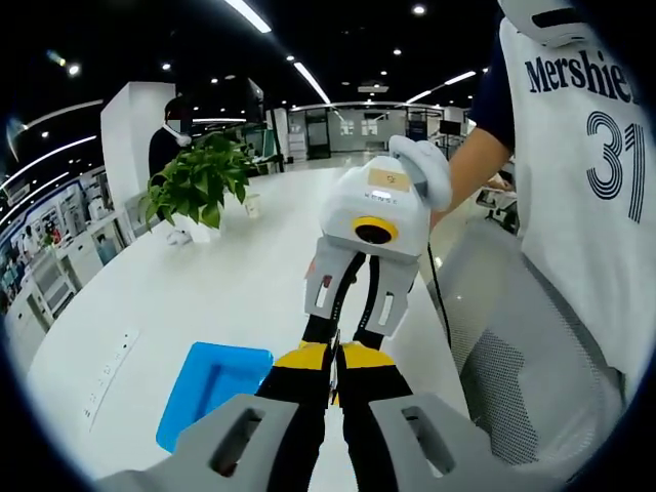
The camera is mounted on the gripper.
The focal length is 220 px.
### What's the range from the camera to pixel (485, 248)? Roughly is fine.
About 29cm.

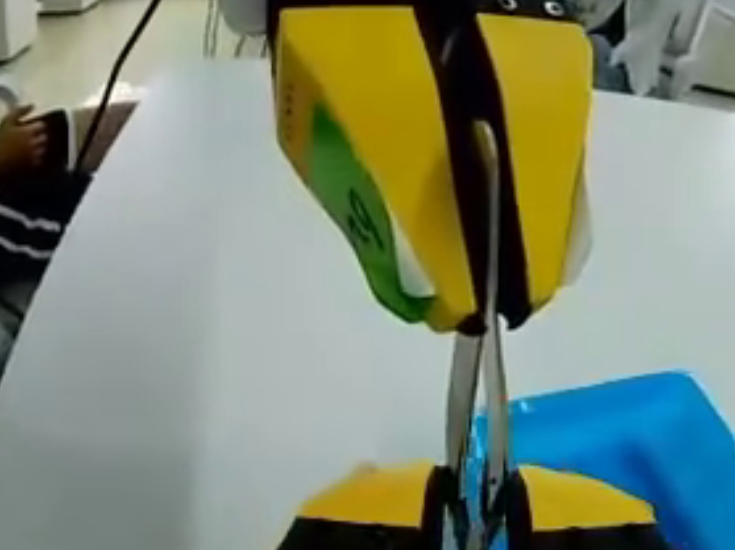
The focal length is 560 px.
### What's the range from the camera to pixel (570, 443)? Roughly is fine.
About 24cm.

